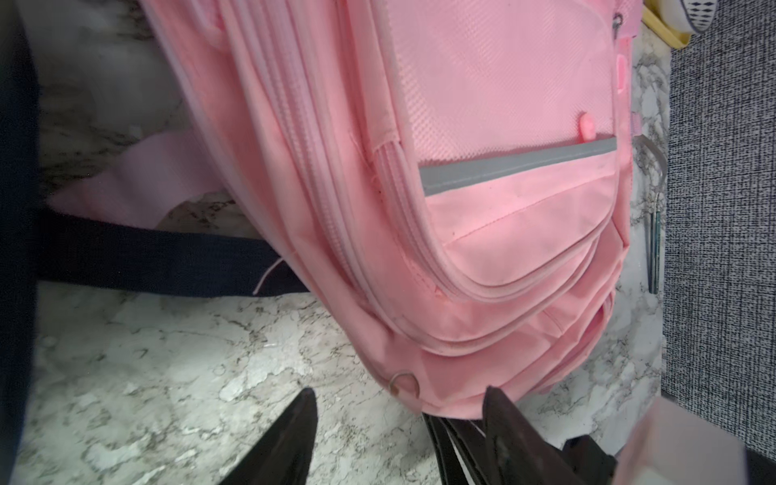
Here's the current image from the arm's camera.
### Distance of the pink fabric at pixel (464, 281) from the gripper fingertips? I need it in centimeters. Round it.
~5cm.

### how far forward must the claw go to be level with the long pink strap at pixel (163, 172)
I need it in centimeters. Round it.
~4cm.

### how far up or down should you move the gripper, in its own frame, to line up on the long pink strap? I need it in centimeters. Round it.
Up: 6cm.

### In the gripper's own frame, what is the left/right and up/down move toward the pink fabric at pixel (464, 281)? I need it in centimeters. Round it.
Right: 3cm, up: 2cm.

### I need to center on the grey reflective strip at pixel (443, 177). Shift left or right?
Right.

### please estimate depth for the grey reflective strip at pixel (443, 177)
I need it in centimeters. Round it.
~11cm.

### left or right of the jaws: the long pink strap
Left.

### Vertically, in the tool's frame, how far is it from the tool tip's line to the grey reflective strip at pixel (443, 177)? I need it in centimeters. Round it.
Up: 6cm.

